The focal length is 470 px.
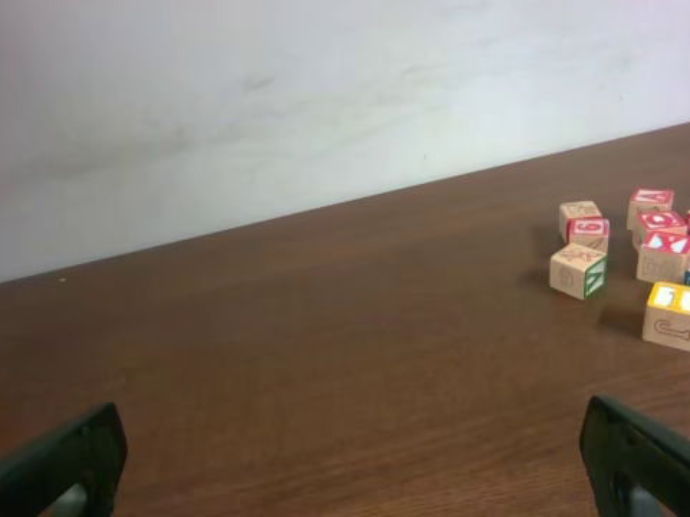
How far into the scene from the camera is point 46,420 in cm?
38.4

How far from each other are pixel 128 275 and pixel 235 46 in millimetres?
308

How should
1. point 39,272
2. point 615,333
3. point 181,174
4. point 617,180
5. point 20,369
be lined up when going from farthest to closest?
point 39,272
point 181,174
point 617,180
point 20,369
point 615,333

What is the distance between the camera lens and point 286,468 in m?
0.295

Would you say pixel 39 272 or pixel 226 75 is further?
pixel 39 272

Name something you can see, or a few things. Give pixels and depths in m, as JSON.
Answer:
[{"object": "white wall", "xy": [256, 86], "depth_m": 0.568}]

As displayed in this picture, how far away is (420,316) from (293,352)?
111 millimetres

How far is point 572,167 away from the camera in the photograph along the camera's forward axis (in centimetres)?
58.8

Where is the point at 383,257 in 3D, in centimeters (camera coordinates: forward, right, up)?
(49.5, 4.1, 0.1)

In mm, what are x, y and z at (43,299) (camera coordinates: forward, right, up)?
(585, -374, -51)

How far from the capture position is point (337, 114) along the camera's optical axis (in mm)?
592

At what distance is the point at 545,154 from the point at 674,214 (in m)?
0.272

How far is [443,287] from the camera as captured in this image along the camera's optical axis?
0.425 m

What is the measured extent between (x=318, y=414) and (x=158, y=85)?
0.441m

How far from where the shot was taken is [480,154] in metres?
0.632

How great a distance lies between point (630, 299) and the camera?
0.358m

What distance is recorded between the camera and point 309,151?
2.007 ft

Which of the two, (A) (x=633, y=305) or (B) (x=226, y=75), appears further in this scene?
(B) (x=226, y=75)
